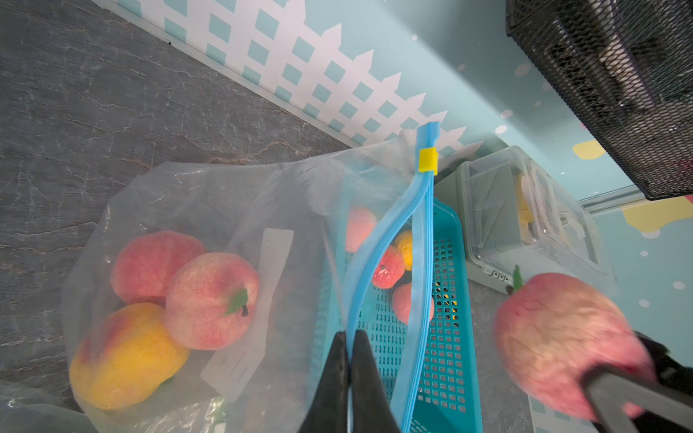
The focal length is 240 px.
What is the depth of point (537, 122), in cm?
47.7
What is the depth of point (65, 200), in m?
0.26
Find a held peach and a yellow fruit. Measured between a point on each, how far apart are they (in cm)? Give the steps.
Held peach: pixel (558, 336), depth ≈ 13.2 cm
Yellow fruit: pixel (123, 355), depth ≈ 21.4 cm
Difference across the image ≈ 31.8 cm
Depth difference = 21.4 − 13.2 = 8.2 cm
Distance = √(difference across the image² + depth difference²) = √(31.8² + 8.2²) = 32.8 cm
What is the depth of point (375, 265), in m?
0.10
